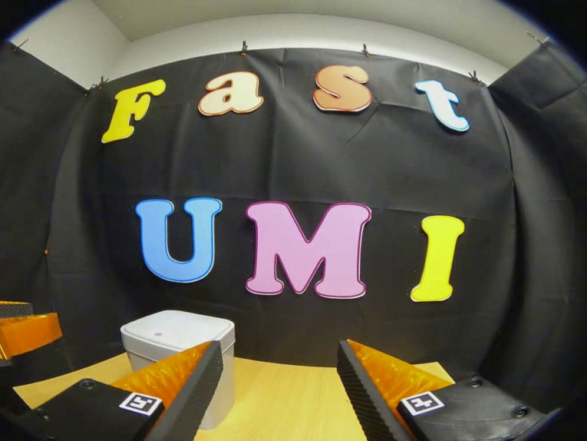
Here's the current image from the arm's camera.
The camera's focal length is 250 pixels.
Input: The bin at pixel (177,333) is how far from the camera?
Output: 15.6 in
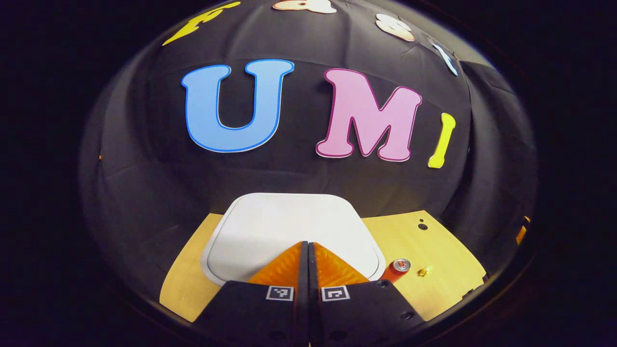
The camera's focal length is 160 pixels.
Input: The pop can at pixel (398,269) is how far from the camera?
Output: 11.1 in
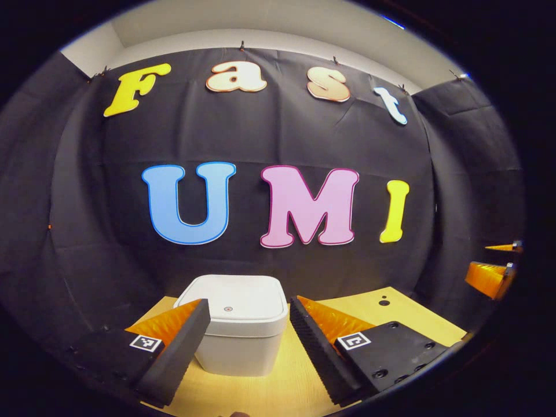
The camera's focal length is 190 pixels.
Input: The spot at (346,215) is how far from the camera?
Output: 25.9 in
